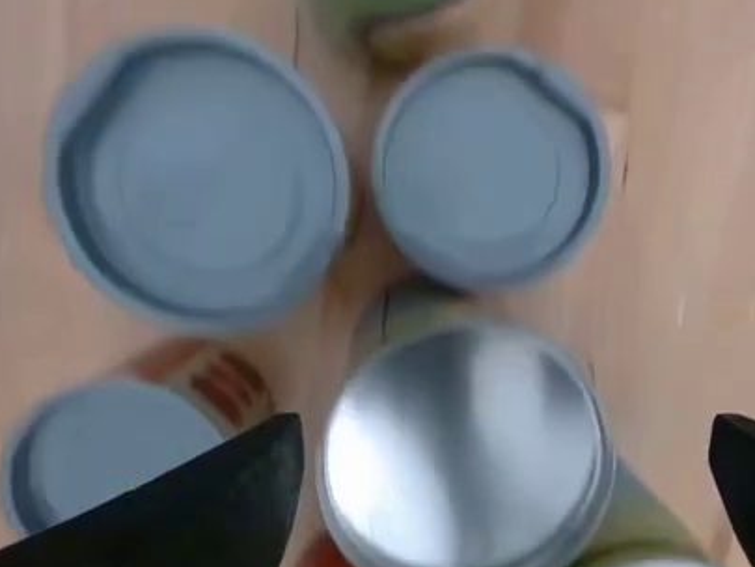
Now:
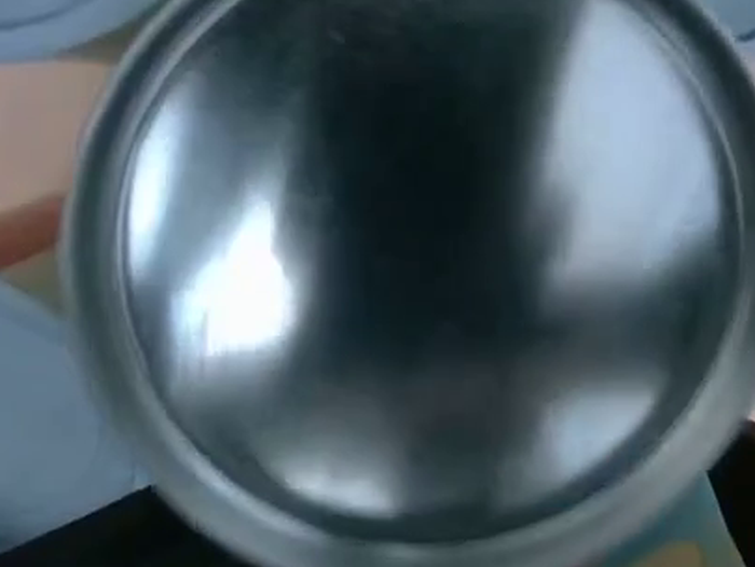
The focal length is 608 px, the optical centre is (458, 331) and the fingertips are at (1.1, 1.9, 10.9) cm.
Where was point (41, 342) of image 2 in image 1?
[184, 416]
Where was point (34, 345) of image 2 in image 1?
[181, 416]
